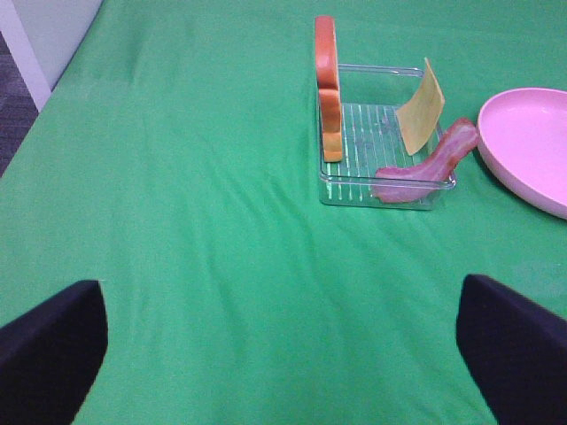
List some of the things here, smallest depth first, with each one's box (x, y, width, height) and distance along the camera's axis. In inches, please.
1. tan triangular piece: [396, 58, 49, 97], 20.4 in
2. pink plate: [478, 88, 89, 131], 21.6 in

